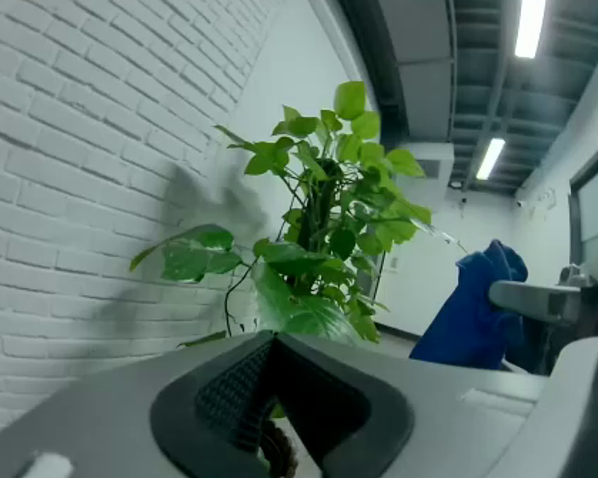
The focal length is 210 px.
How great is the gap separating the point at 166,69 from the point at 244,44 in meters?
0.389

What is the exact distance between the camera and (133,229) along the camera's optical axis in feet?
1.602

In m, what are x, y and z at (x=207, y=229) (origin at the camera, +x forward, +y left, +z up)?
(0.483, 0.216, 0.023)

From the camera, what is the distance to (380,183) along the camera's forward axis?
0.566 m

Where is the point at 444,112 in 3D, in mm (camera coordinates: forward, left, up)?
(2032, -1692, 1408)

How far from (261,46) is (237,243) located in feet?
2.850

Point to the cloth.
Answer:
(471, 308)

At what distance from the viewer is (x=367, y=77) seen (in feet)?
6.618

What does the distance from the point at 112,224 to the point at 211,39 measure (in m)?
0.702

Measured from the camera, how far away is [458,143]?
2895 mm

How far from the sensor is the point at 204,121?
2.001ft

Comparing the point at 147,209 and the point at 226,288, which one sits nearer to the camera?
the point at 147,209

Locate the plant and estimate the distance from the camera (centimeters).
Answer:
(321,224), 67.1 centimeters

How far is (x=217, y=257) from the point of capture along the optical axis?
0.393 m

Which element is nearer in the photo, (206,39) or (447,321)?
(447,321)

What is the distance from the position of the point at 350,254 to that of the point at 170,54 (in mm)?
779

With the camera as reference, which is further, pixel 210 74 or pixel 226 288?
pixel 226 288

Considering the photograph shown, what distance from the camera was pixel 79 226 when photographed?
36.7 centimetres

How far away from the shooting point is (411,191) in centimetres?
380.1
